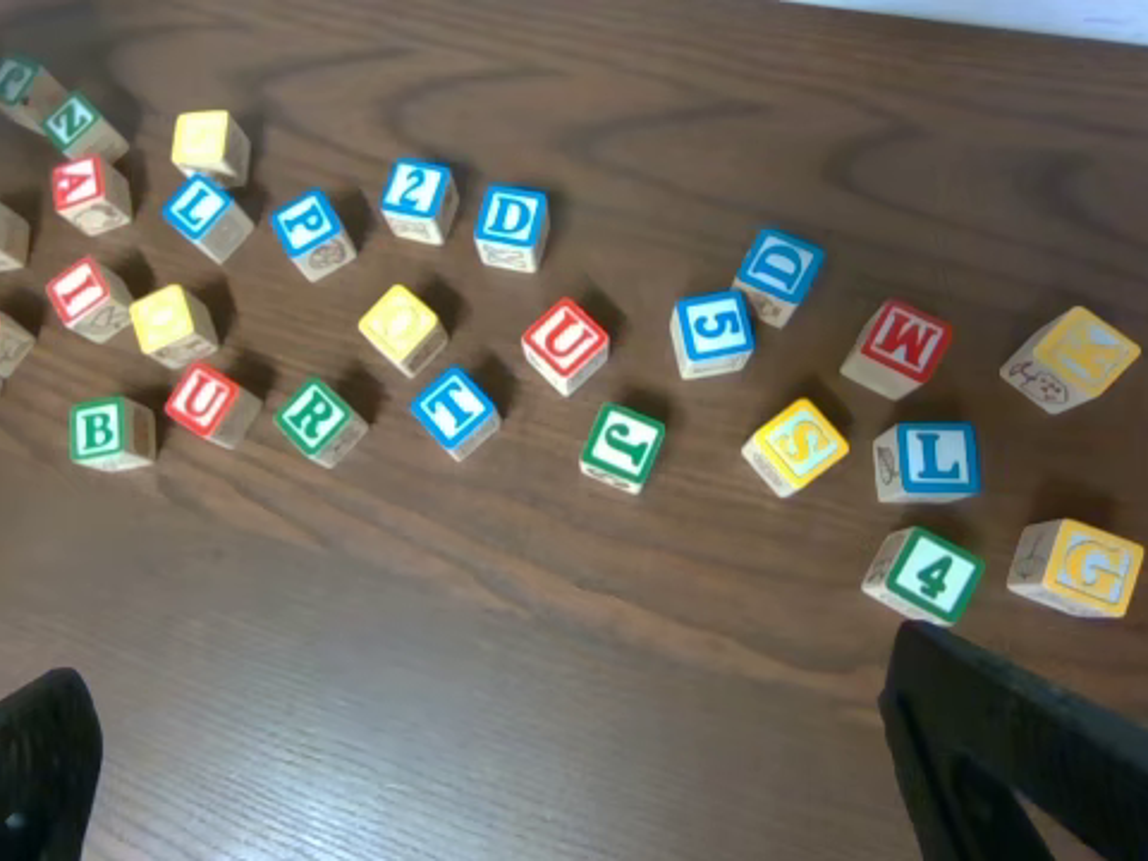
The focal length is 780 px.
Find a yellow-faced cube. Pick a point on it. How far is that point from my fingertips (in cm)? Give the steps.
Where the fingertips would meet: pixel (463, 711), depth ≈ 9.5 cm
Yellow-faced cube: pixel (795, 446), depth ≈ 33.3 cm
Ahead = object depth - fingertip depth = 33.3 - 9.5 = 23.8 cm
Right of the fingertips ≈ 14.2 cm
Down from the fingertips ≈ -2.6 cm
Distance = √(ahead² + right² + down²) = √(23.8² + 14.2² + (-2.6)²) = 27.8 cm
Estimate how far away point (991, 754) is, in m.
0.076
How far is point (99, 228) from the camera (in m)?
0.448
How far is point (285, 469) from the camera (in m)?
0.401
